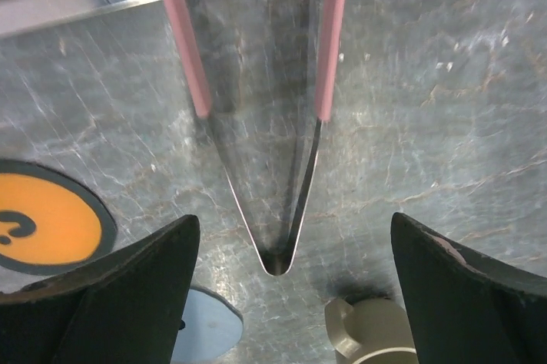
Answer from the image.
How far does the orange coaster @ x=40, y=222 sit from the gripper fingertips? No need to be exact. Answer: 0.16 meters.
